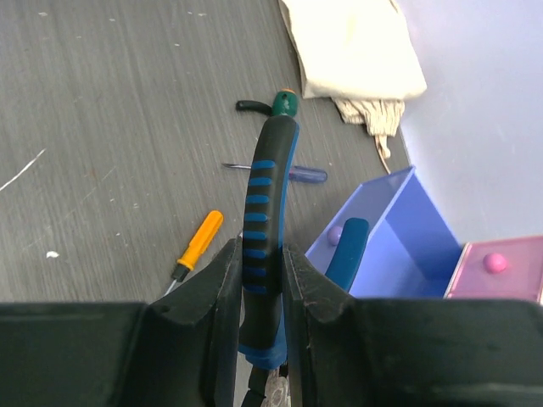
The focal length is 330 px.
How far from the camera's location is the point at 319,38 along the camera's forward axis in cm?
50.8

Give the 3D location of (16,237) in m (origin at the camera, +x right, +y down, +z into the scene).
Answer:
(-0.214, 0.026, 0.282)

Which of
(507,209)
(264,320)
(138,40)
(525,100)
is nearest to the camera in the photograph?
(264,320)

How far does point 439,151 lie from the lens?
2.016 feet

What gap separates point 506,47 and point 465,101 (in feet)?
0.301

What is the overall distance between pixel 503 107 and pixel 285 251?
1.867 feet

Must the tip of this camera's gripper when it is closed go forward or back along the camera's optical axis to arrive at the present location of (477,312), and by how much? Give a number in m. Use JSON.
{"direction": "back", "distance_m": 0.117}

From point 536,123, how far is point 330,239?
0.414m

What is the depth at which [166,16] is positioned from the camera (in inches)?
15.92

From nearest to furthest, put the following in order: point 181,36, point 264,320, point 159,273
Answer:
point 264,320 < point 159,273 < point 181,36

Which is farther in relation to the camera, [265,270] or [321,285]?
[265,270]

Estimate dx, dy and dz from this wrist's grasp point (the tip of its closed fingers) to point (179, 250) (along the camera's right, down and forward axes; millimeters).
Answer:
(-92, 28, 208)

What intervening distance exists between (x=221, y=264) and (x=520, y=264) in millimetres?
320

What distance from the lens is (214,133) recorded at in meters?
0.409

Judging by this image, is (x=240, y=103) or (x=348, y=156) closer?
(x=240, y=103)

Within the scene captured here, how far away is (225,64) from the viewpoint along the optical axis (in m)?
0.438

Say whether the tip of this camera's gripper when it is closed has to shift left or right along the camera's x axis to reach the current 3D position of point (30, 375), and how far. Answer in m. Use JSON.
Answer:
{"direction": "left", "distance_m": 0.019}

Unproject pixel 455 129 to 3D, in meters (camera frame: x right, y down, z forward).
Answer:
(0.334, -0.138, 0.586)

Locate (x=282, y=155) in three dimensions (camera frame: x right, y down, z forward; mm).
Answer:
(7, -22, 142)

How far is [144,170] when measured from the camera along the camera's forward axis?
35.3 centimetres

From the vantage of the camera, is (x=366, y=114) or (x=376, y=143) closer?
(x=366, y=114)

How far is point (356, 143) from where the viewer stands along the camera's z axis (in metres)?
0.557

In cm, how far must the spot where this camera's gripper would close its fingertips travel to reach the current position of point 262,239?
1.5

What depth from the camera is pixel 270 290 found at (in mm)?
133

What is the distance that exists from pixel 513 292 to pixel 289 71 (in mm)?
396

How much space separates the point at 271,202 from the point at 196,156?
0.272 metres

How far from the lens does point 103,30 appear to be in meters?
0.358
